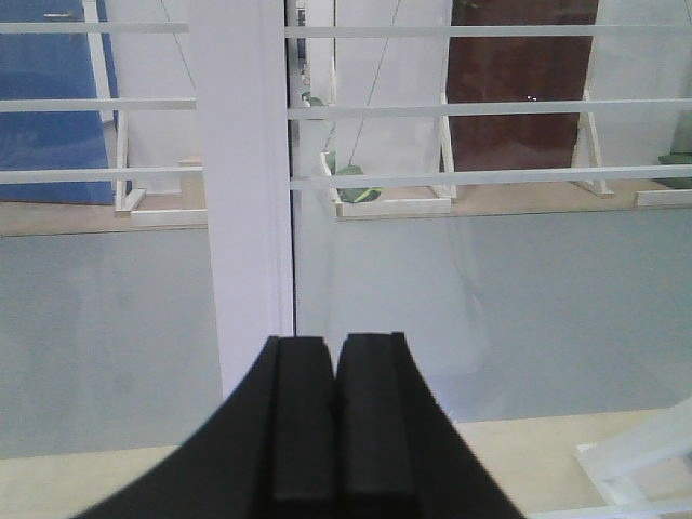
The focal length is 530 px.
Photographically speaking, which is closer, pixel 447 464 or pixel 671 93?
pixel 447 464

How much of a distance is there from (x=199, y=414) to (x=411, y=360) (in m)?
0.55

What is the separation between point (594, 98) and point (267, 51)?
1.007 ft

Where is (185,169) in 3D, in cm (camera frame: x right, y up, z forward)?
(-13.4, 6.3, 49.7)

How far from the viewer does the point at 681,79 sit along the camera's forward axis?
0.50 meters

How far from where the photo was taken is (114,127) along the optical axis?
1.593ft

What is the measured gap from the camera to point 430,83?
0.48 meters

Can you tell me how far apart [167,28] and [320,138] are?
0.517ft

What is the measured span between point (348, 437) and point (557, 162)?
502mm

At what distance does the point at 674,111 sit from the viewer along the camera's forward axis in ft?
1.68

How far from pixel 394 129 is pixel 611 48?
21.0 cm

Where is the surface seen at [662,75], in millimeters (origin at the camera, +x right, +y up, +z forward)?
(312, 151, 500)

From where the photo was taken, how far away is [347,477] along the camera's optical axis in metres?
0.07

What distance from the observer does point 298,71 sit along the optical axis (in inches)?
18.13

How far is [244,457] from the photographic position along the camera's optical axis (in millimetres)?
80

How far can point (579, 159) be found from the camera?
520mm

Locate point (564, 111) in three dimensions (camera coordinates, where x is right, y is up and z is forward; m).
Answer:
(0.222, 0.117, 0.504)

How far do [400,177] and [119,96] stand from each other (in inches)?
10.50

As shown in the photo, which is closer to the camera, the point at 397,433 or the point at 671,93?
the point at 397,433

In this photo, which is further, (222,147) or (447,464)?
(222,147)

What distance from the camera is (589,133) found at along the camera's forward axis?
513 mm
